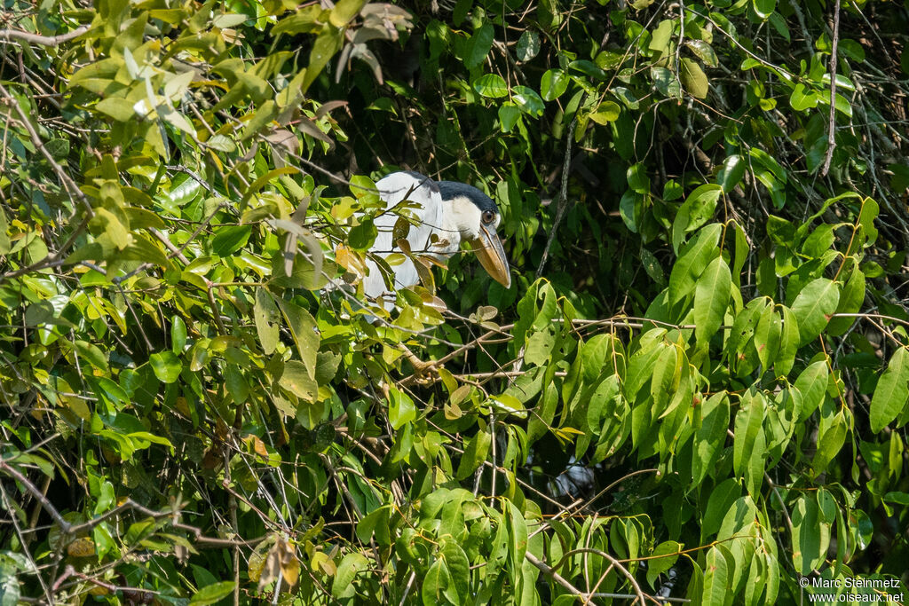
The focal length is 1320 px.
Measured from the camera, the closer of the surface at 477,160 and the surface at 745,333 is the surface at 745,333.
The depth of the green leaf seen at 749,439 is 1.60 m.
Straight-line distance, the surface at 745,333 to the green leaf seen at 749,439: 0.13 m.
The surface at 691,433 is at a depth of 1.64 m.
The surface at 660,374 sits 1.55 m from the camera.
